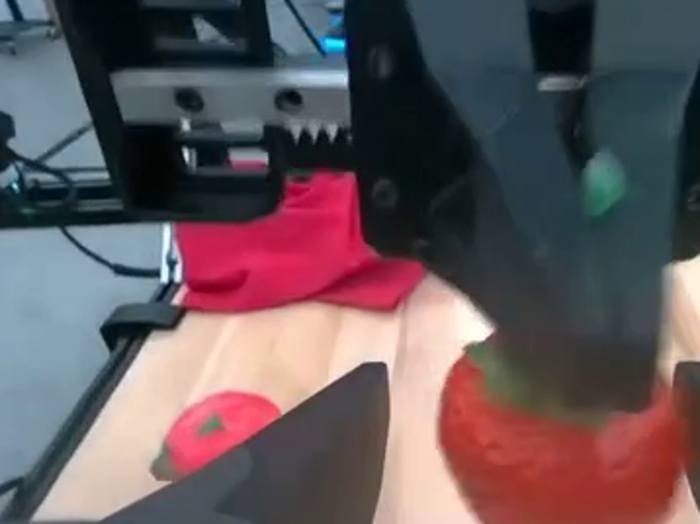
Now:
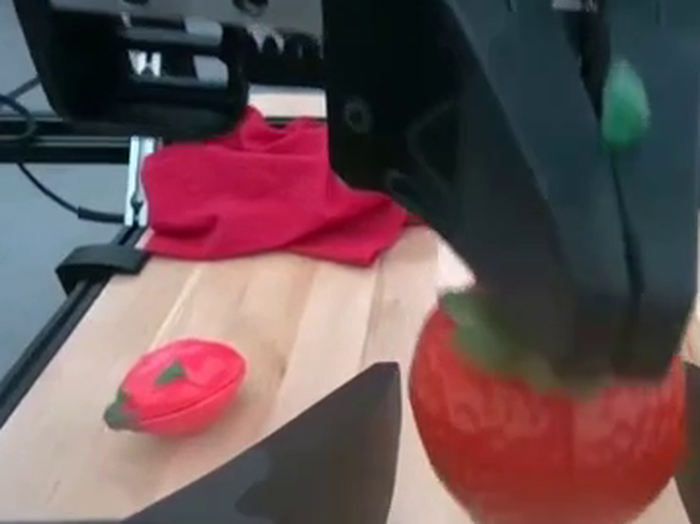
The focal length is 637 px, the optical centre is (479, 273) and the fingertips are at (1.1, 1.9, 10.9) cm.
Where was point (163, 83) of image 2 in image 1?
[214, 174]
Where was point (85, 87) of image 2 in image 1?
[146, 181]
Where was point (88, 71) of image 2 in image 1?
[147, 166]
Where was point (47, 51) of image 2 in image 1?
[119, 157]
